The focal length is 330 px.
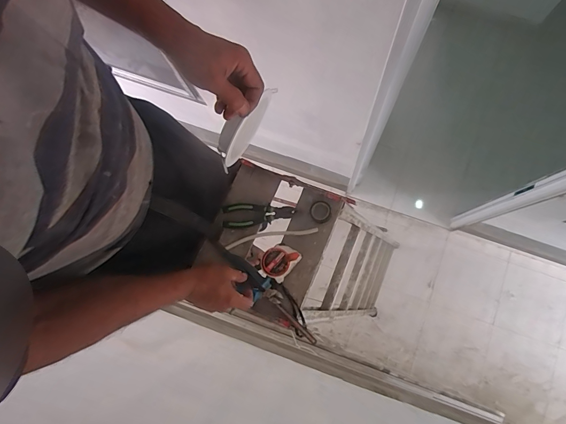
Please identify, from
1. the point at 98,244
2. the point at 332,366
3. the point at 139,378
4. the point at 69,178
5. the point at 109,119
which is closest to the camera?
the point at 69,178

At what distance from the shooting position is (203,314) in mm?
2361

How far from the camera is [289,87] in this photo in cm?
131.8

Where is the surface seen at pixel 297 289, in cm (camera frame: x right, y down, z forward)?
(3.3, 16.0, 68.8)

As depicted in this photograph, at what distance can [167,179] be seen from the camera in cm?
55.0

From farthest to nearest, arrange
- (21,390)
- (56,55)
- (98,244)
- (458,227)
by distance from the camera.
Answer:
(458,227), (21,390), (98,244), (56,55)

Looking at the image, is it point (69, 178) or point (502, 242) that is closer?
point (69, 178)

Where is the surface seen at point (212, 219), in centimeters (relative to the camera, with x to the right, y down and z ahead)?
(-14.0, 1.6, 69.6)

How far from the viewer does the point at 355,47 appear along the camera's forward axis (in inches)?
36.09

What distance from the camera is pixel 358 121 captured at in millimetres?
1369

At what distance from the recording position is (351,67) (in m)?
1.01

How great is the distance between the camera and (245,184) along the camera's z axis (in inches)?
29.67

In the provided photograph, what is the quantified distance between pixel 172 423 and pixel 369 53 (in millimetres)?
1245

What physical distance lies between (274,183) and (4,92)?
22.03 inches

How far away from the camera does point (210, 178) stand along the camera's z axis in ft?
2.26

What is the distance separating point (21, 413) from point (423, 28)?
148.0 cm

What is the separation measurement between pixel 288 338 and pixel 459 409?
1277mm

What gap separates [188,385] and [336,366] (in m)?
1.18

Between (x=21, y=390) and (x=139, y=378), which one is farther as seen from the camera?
(x=139, y=378)

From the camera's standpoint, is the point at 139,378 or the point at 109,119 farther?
the point at 139,378

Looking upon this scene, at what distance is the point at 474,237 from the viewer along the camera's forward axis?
7.795 ft

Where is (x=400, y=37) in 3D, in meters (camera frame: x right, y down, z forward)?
(0.356, -0.531, 0.969)

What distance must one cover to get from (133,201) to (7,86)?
192 mm
